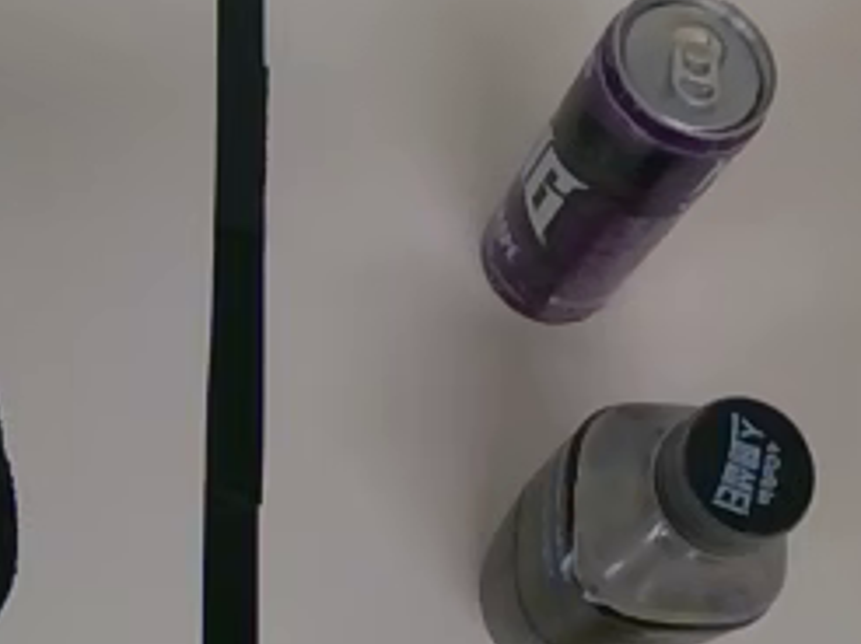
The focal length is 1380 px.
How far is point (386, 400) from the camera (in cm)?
51.1
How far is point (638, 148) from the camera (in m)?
0.425
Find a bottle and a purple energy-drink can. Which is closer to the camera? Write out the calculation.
Bottle: pixel (642, 544), depth ≈ 37.8 cm
Purple energy-drink can: pixel (666, 99), depth ≈ 41.8 cm
Compare the depths: 37.8 < 41.8
Answer: bottle
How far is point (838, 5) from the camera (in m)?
0.661
